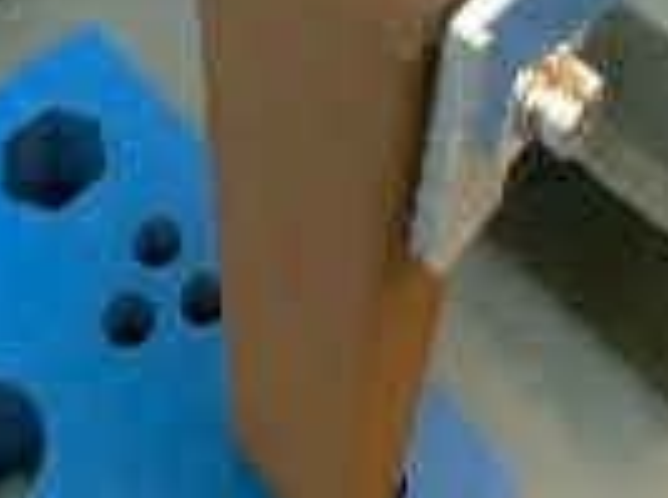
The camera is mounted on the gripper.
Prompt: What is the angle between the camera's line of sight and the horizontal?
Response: ~51°

